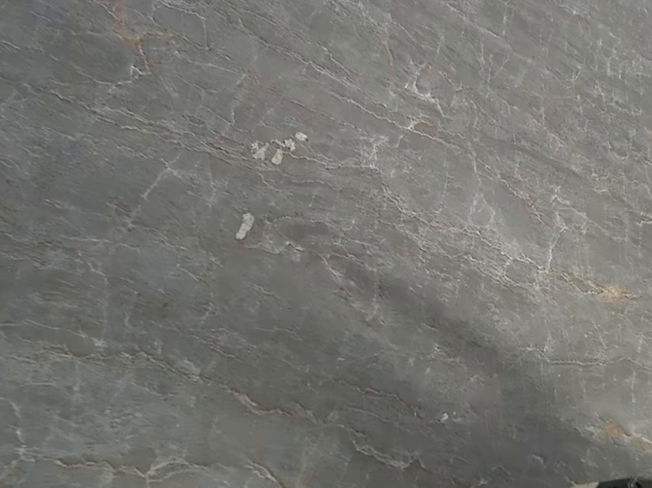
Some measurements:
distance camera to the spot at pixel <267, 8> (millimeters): 387
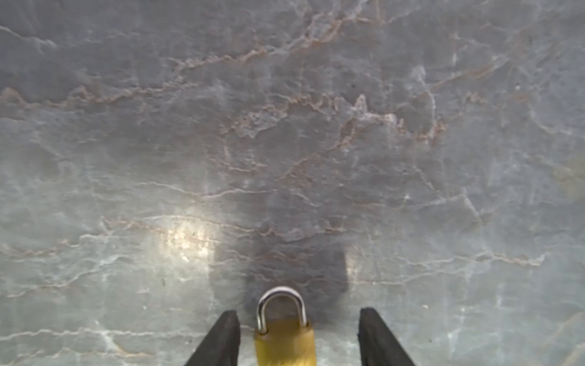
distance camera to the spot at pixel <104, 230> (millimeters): 99
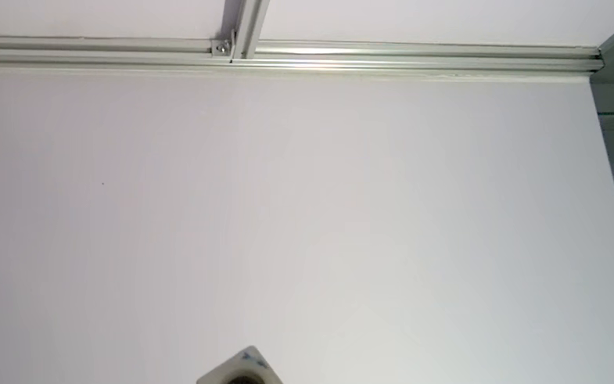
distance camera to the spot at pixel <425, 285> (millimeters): 762
